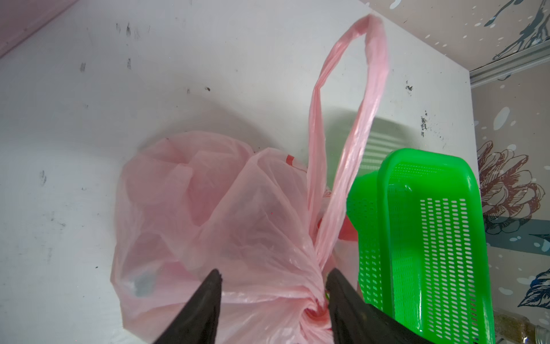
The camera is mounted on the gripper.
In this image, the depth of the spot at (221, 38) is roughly 0.27 m.
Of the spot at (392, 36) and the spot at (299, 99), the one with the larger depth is the spot at (392, 36).
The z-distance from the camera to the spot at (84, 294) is 0.18 m.
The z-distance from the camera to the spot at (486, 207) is 0.61 m.
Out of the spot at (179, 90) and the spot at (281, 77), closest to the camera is the spot at (179, 90).
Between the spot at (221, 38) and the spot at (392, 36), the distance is 0.41 m.
